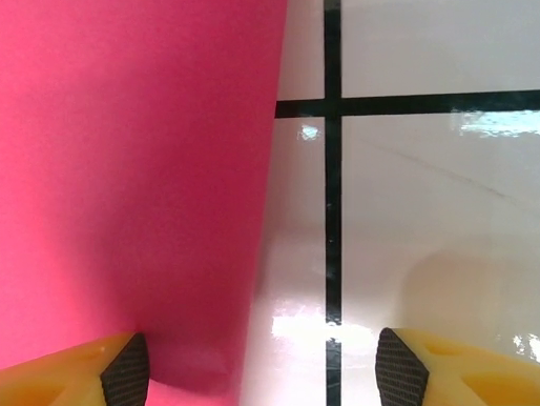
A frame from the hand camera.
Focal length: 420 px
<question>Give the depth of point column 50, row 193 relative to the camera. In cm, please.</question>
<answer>roughly 9.3 cm</answer>
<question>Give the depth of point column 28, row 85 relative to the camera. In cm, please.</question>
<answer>roughly 8.7 cm</answer>
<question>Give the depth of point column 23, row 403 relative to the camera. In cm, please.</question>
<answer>roughly 7.0 cm</answer>
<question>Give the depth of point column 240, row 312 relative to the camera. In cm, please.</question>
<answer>roughly 9.5 cm</answer>
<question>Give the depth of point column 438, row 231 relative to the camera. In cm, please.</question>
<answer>roughly 9.5 cm</answer>
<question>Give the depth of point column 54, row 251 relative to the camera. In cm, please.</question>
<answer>roughly 9.8 cm</answer>
